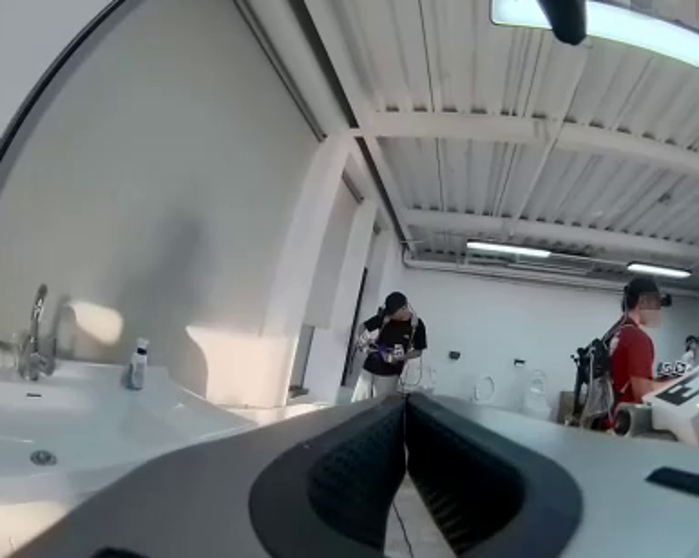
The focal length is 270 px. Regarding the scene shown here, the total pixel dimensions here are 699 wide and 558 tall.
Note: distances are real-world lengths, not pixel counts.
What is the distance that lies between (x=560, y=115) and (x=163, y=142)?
6.779 feet

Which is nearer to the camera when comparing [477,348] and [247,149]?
[247,149]

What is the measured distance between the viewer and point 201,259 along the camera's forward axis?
4.040ft

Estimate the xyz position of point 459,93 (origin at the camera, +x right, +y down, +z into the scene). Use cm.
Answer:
(70.5, -128.7, 154.2)

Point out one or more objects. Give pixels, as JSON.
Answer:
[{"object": "basin", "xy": [8, 419]}]

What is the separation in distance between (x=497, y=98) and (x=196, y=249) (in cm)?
201.2

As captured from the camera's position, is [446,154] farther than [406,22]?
Yes

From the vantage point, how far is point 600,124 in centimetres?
125.6

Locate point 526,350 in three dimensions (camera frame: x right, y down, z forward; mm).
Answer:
(2678, 1149, 3587)

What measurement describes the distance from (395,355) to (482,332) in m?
2.399

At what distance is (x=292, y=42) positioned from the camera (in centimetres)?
121.4

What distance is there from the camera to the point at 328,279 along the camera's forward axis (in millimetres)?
2466

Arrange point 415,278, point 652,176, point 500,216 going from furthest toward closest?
1. point 415,278
2. point 500,216
3. point 652,176

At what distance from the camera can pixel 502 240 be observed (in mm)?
3187

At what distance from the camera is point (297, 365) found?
241.0cm

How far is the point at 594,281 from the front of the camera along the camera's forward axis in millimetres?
3163

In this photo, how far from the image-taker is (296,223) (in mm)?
1836

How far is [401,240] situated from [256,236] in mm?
2711
